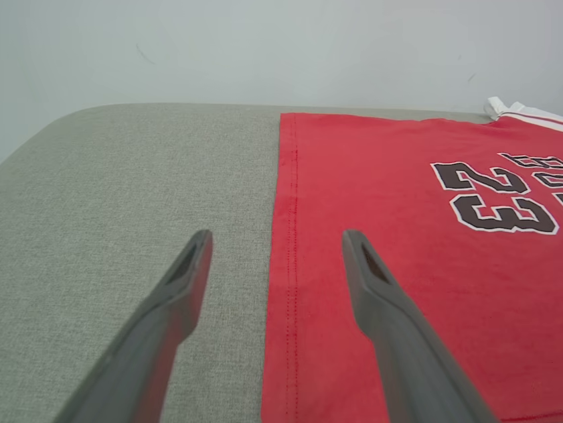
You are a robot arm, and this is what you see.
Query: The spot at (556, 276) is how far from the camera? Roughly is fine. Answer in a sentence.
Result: In this image, the depth of the spot at (556, 276) is roughly 22 cm.
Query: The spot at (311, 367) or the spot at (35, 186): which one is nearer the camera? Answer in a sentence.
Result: Of the two, the spot at (311, 367) and the spot at (35, 186), the one nearest the camera is the spot at (311, 367).
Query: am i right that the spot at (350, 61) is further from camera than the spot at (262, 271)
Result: Yes
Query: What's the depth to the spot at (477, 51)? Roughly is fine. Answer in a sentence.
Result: The estimated depth of the spot at (477, 51) from the camera is 53 cm.
